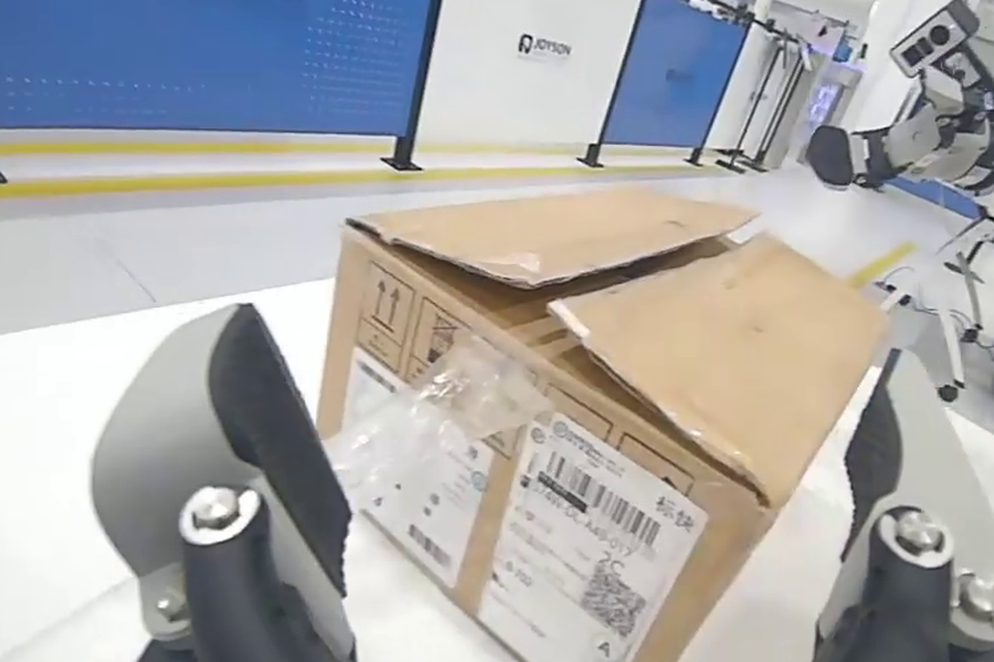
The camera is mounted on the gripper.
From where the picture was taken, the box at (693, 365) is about 11.0 in away.
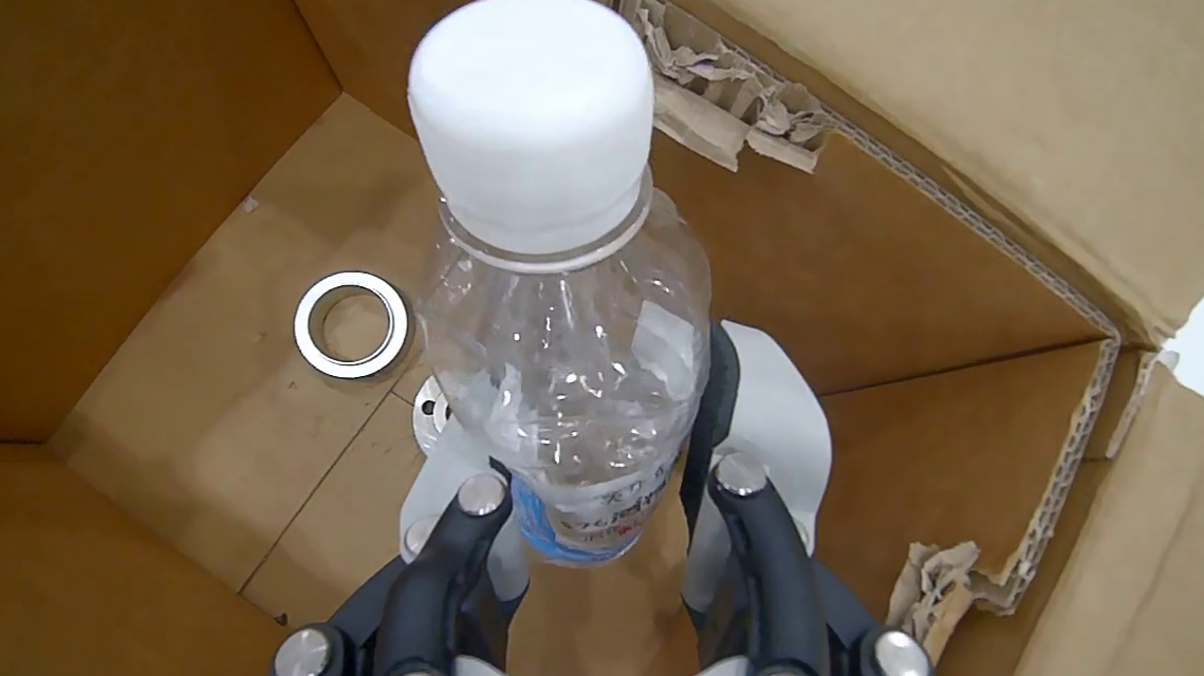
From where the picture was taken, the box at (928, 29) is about 4.5 in away.
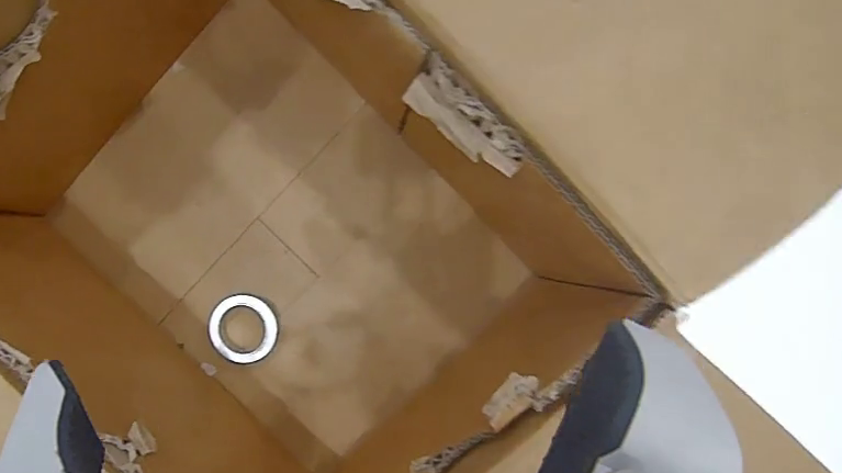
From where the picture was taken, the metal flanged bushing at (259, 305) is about 15.3 in away.
